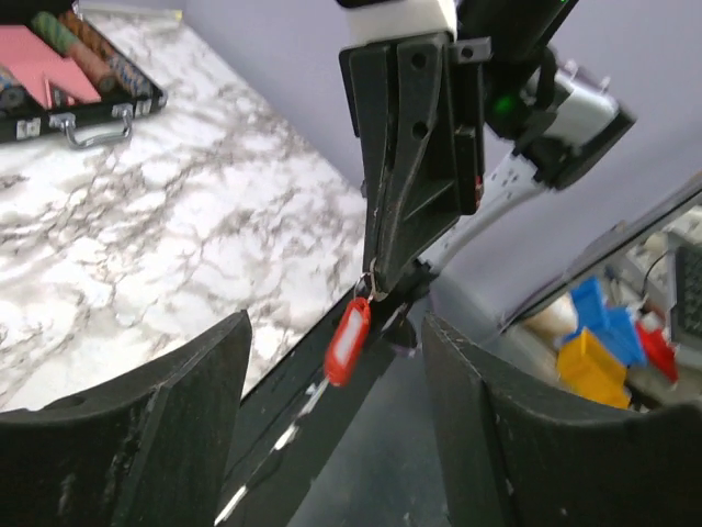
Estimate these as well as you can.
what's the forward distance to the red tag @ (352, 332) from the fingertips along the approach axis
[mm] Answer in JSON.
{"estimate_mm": 30}
